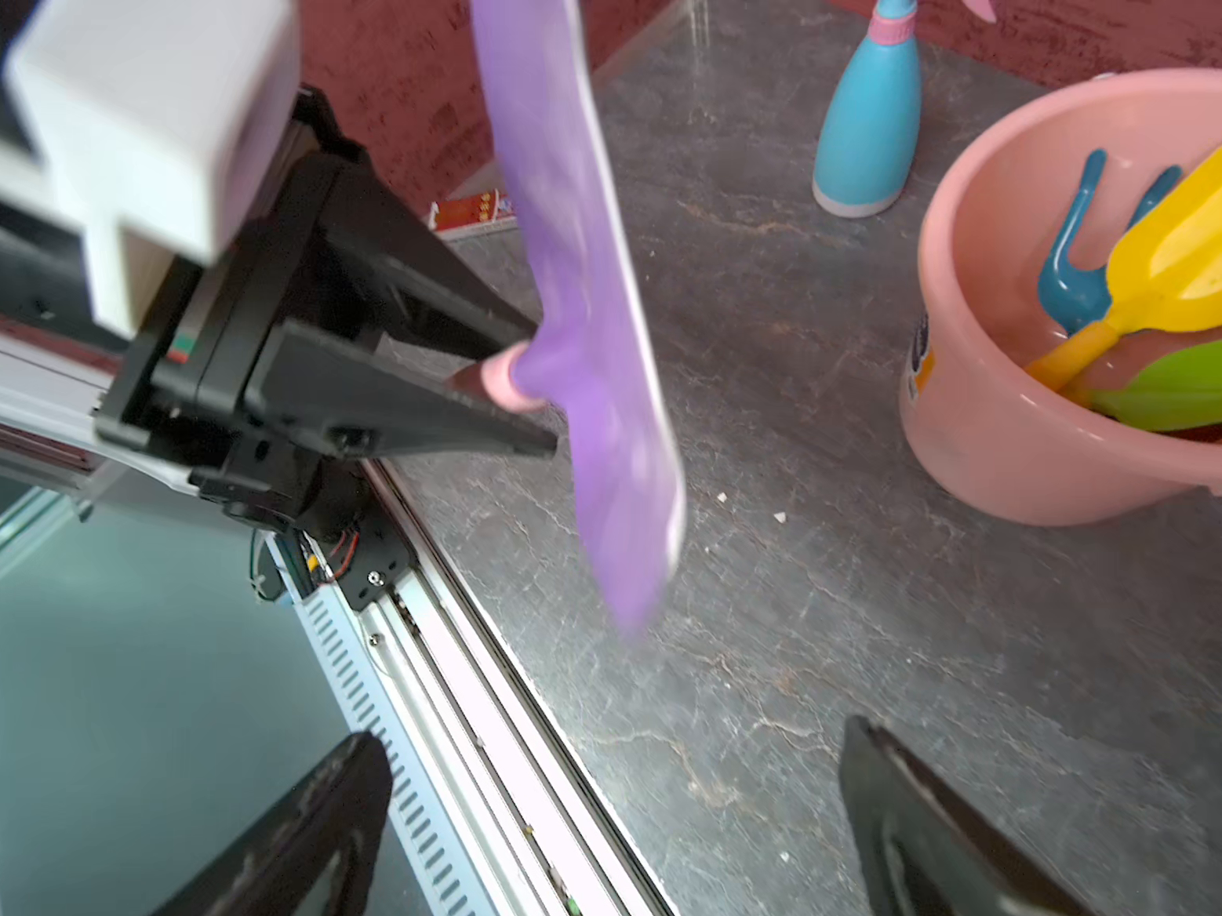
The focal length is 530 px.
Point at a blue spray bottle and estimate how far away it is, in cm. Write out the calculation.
Location: (866, 148)
Edge pixels: (833, 98), (919, 117)
Span in pixels = sqrt((919 - 833)^2 + (117 - 98)^2) = 88 px
True span: about 7.0 cm
Distance from the camera = focal length * true span / span in pixels = 530 * 7.0 / 88 = 42.2 cm
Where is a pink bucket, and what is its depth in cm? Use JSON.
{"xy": [1034, 459], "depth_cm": 28.1}
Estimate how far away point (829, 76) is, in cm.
58.2
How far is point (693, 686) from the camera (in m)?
0.398
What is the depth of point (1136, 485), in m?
0.267
